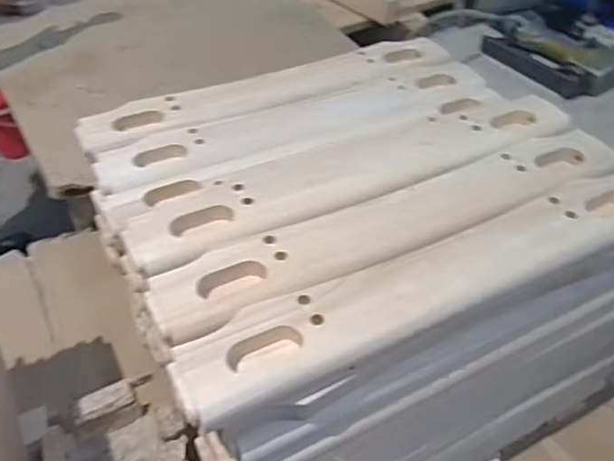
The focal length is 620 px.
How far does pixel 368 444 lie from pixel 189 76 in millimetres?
847

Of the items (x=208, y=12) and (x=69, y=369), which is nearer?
(x=69, y=369)

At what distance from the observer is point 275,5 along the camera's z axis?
1.453 meters

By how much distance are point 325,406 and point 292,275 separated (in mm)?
108

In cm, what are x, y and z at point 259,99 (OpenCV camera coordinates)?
(-5.9, -16.2, 77.1)

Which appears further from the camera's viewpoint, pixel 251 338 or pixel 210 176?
pixel 210 176

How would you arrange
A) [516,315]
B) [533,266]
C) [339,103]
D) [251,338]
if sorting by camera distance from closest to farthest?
1. [251,338]
2. [533,266]
3. [516,315]
4. [339,103]

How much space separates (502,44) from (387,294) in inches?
26.45

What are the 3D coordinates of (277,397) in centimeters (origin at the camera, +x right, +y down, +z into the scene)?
(-2.2, 12.2, 45.2)

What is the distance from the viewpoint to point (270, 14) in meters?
1.413

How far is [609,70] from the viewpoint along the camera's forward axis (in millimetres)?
909

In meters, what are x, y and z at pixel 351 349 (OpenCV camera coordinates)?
(0.034, 0.092, 0.477)

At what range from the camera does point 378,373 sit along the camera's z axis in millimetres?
501

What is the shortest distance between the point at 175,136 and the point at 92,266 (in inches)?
14.40

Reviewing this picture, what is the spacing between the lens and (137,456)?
63.2 centimetres

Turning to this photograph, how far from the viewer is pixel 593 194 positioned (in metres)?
0.603

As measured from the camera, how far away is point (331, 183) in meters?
0.600

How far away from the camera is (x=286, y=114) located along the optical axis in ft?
2.453

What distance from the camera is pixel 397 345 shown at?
1.625 feet

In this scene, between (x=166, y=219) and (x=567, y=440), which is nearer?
(x=166, y=219)

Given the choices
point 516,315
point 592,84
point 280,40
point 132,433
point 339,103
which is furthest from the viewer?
point 280,40

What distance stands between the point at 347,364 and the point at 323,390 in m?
0.027

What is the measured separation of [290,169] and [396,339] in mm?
221
